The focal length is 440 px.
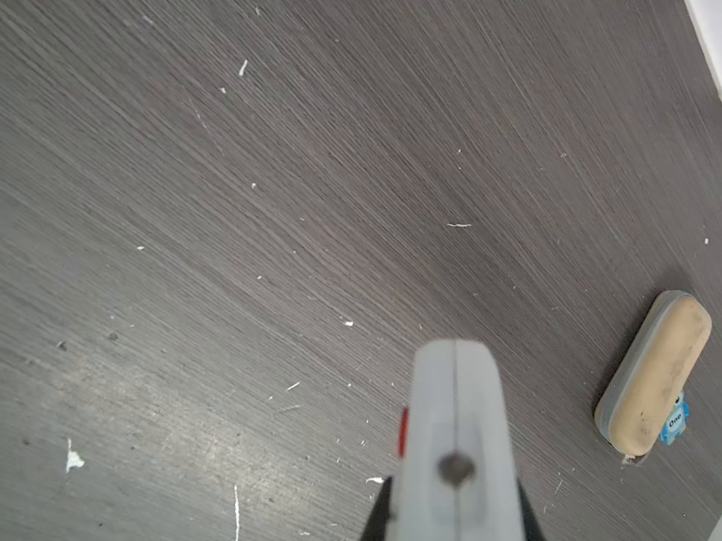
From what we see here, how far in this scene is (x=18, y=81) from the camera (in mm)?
263

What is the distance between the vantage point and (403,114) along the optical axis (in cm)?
32.4

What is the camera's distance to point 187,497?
0.336m

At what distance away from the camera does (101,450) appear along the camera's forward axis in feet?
1.026

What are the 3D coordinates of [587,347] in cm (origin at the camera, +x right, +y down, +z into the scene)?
(24.6, 7.8, 43.3)

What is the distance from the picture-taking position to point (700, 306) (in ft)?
1.375

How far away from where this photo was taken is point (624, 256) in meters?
0.425

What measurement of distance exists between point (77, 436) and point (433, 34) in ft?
1.119

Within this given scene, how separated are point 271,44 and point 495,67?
0.173 m

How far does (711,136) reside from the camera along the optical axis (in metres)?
0.434

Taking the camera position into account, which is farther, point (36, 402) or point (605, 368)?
point (605, 368)

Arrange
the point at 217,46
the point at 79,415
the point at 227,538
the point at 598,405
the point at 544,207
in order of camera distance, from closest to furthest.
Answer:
the point at 217,46
the point at 79,415
the point at 227,538
the point at 544,207
the point at 598,405

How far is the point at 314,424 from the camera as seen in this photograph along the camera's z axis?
0.354 metres

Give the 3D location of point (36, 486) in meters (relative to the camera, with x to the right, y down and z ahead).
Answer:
(-0.185, 0.119, 0.307)

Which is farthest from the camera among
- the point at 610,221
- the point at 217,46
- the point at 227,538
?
the point at 610,221

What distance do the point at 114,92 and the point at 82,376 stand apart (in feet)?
0.515

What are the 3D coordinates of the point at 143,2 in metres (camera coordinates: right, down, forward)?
(-0.117, -0.141, 0.269)

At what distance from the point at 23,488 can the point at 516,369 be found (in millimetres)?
361

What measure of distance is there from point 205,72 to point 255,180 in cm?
6.5

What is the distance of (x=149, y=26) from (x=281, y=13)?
74 mm

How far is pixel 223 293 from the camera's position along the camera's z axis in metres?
0.314

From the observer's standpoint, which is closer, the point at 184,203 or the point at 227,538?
the point at 184,203

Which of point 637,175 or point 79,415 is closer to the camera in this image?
point 79,415
